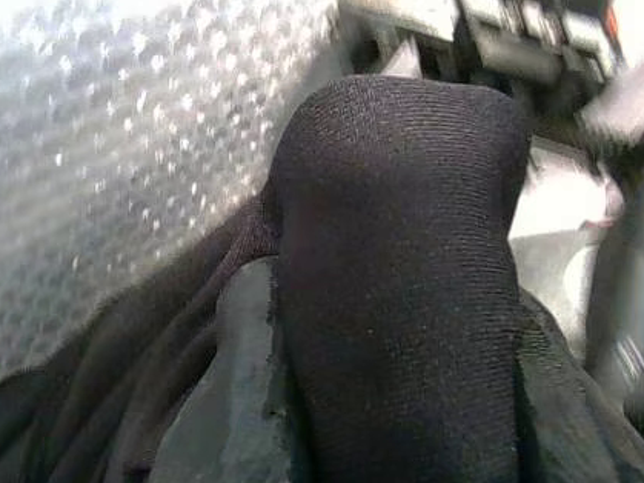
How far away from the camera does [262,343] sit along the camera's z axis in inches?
2.91

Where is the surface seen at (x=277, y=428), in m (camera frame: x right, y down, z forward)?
(-0.005, 0.019, 0.064)

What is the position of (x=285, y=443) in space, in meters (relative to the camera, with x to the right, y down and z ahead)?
(-0.004, 0.020, 0.062)

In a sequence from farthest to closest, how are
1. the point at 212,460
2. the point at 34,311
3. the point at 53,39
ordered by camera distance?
the point at 34,311 > the point at 53,39 > the point at 212,460

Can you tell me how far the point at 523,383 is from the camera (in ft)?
0.23

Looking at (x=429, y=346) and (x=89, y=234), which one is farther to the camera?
(x=89, y=234)

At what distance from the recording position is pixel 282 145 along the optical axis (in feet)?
0.29

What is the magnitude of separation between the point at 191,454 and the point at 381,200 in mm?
35

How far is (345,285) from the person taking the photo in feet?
0.24

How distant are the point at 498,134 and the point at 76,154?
13.2 centimetres

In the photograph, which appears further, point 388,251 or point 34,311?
point 34,311

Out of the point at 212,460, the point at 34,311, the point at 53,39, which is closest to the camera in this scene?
the point at 212,460

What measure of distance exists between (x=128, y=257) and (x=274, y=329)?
161 mm

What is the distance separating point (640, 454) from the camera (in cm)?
6.3

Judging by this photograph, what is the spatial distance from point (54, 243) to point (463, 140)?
0.15 meters

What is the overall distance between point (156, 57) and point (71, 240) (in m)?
0.07

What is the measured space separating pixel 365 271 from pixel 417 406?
1.6 centimetres

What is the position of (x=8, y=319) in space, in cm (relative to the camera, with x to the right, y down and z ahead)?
(-10.0, 2.5, 19.9)

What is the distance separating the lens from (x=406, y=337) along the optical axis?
68 millimetres

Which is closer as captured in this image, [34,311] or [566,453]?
[566,453]

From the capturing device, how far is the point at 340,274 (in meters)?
0.07

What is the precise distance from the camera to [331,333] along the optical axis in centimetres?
7.1

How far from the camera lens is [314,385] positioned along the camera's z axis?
7.0cm
